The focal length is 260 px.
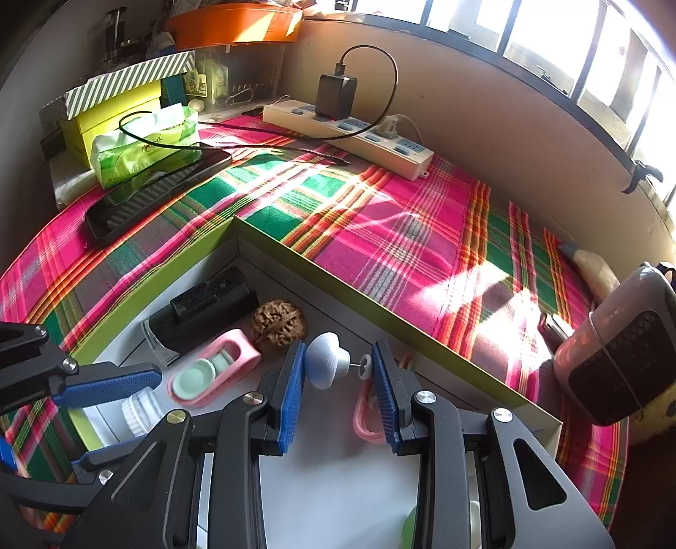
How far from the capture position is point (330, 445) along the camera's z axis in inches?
4.36

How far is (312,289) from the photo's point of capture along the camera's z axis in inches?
5.61

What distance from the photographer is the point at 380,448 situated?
0.370 feet

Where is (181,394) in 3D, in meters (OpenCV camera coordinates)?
(-0.068, 0.049, 0.092)

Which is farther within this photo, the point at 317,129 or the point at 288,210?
the point at 317,129

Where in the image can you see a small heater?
[620, 350]

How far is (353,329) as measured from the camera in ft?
0.474

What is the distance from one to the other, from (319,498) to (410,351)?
90mm

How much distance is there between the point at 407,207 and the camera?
0.246 metres

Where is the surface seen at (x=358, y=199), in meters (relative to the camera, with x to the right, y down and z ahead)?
(0.021, -0.078, 0.234)

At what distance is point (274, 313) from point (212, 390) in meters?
0.048

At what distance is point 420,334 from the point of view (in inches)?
4.68

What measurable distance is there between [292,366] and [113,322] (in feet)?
0.310

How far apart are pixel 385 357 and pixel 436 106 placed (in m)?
0.426

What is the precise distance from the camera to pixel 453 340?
162 millimetres

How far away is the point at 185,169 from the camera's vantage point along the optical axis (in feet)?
0.718

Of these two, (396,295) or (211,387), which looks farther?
(396,295)

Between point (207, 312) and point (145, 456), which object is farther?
point (207, 312)

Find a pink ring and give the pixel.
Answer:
(361, 416)
